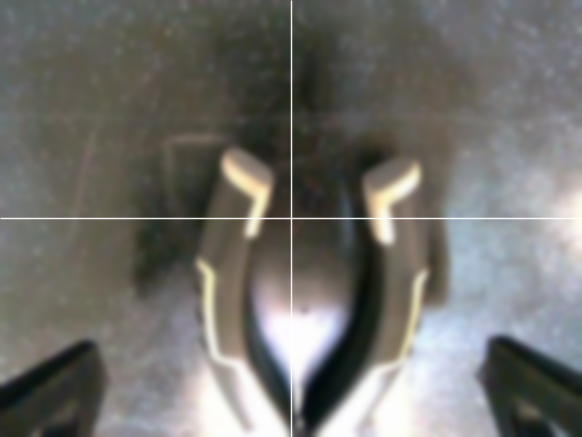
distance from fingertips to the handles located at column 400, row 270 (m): 0.036
